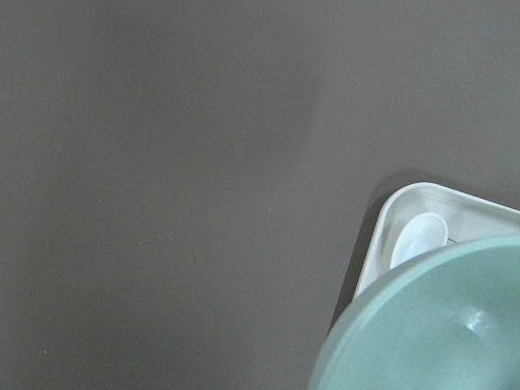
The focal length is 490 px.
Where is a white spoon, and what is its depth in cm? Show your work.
Location: (424, 232)
Edge pixels: (394, 245), (445, 224)
Size in pixels = √((445 − 394)² + (245 − 224)²) = 55 px
Actual size ≈ 4.0 cm
Depth = focal length × actual size / size in pixels = 490 × 4.0 / 55 = 35.6 cm
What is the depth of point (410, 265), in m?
0.20
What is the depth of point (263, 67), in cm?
35.4
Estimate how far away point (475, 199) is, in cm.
37.4
